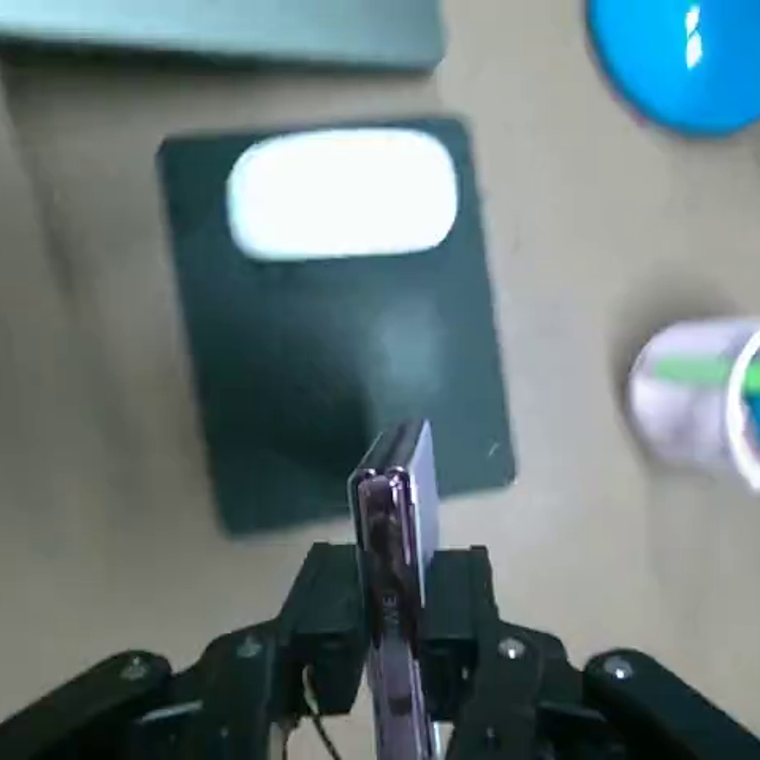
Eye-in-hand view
Query: How far back from the lens is the mouse near (342, 195), in centimeters? Reply in plain English.
Result: In camera coordinates, the mouse near (342, 195) has a depth of 29.7 cm.
Query: How much jaw opening does the mouse near (342, 195) require, in centimeters? Reply in plain English.
Result: Side to side, the width of the mouse near (342, 195) is about 6.2 cm.
Query: What's the span of the mouse near (342, 195) along its longest direction, in centimeters? Reply in plain English.
Result: Physically, the mouse near (342, 195) is about 11.5 cm in length.
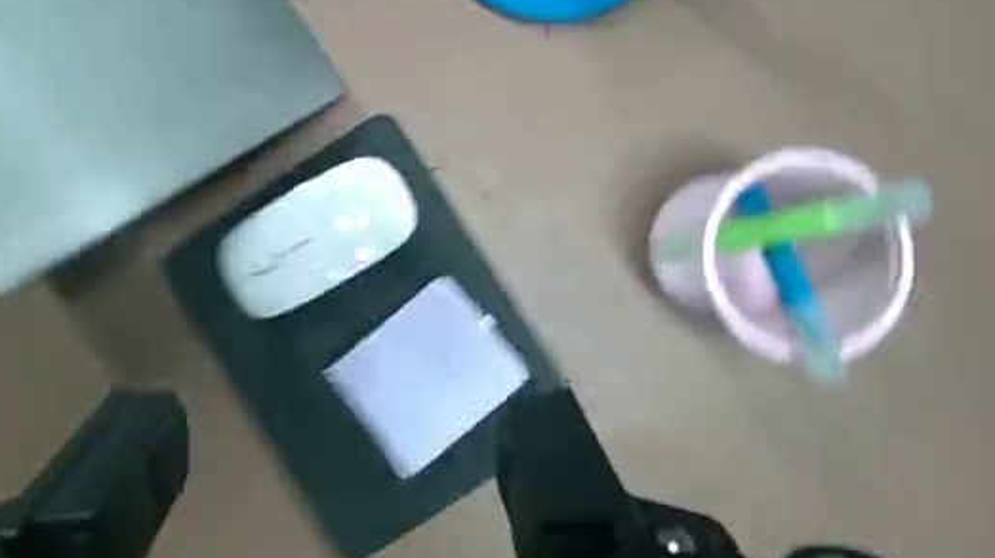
Query: How far back from the lens is the white mouse near (315, 231), in centimeters? Reply in plain English.
Result: In camera coordinates, the white mouse near (315, 231) has a depth of 39.3 cm.
Query: How much jaw opening does the white mouse near (315, 231) require, in centimeters? Reply in plain English.
Result: Side to side, the width of the white mouse near (315, 231) is about 5.6 cm.
Query: What's the span of the white mouse near (315, 231) along its longest direction, in centimeters? Reply in plain English.
Result: Physically, the white mouse near (315, 231) is about 11.2 cm in length.
